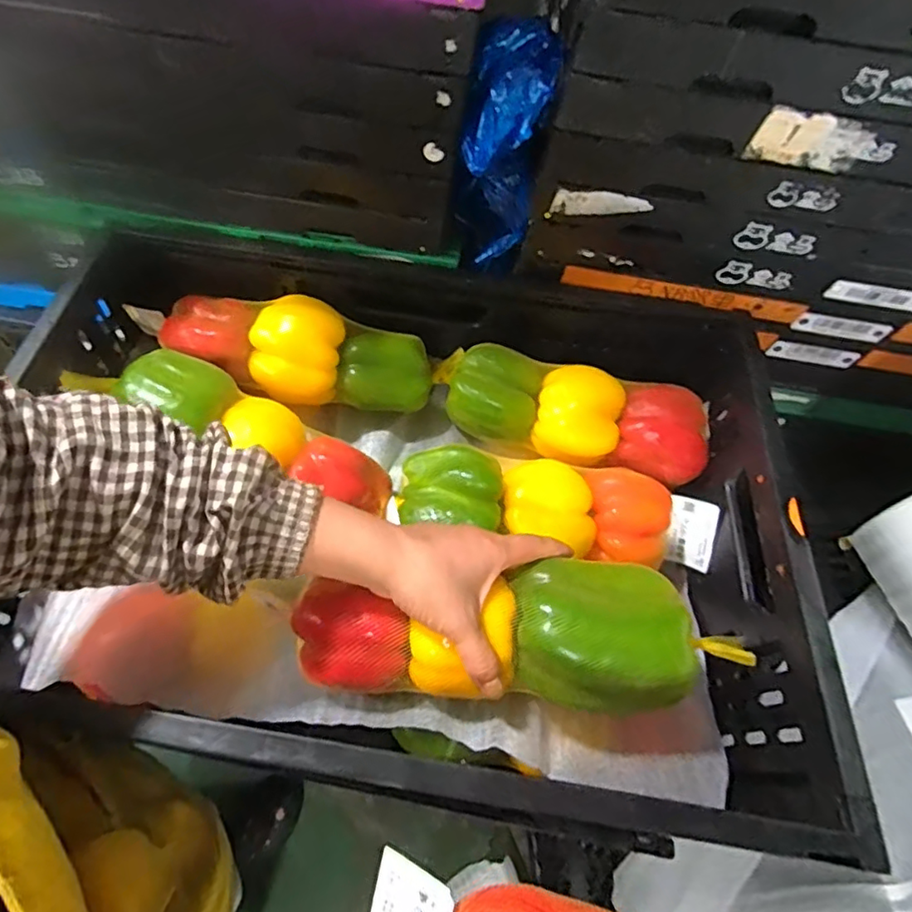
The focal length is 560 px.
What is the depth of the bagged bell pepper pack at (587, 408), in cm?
53.5
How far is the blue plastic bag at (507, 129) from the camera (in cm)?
45.7
